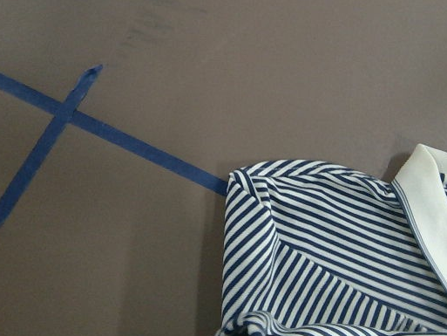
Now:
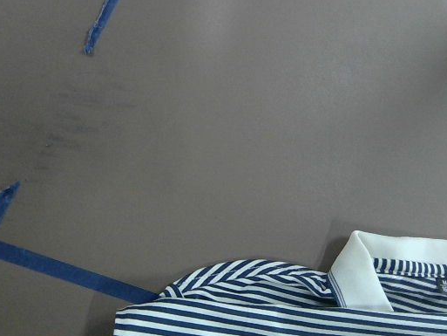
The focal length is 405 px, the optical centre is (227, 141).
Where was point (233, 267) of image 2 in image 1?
[294, 165]
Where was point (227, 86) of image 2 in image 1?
[297, 2]
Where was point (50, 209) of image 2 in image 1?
[128, 91]
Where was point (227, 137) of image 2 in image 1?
[295, 47]
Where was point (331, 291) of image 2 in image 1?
[395, 195]
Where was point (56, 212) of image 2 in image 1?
[133, 95]
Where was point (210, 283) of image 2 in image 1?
[273, 176]
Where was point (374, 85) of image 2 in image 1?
[445, 15]
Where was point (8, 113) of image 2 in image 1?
[95, 7]
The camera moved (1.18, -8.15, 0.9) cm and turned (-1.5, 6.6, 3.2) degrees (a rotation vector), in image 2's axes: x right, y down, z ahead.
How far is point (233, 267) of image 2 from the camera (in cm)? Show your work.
In image 1: (294, 165)
Lens distortion: small
With the camera's turn undone = (294, 165) rotated by (1.5, -6.6, -3.2) degrees = (248, 152)
Shift in y = 152 − 267 = -115 px
Pixels from centre = 152 − 141 = 11 px
Depth = (focal length × move down − pixels from centre × move ahead) / shift = (405 × (-8.15) − 11 × 0.9) / (-115) = (-3300.75 − 9.9) / (-115) = -3310.65 / (-115) = 28.8 cm
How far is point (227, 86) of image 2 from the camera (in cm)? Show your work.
In image 1: (297, 2)
Lens distortion: small
With the camera's turn undone = (297, 2) rotated by (1.5, -6.6, -3.2) degrees = (242, -11)
Shift in y = -11 − 86 = -97 px
Pixels from centre = -11 − 141 = -152 px
Depth = (focal length × move down − pixels from centre × move ahead) / shift = (405 × (-8.15) − (-152) × 0.9) / (-97) = (-3300.75 − (-136.8)) / (-97) = -3163.95 / (-97) = 32.6 cm
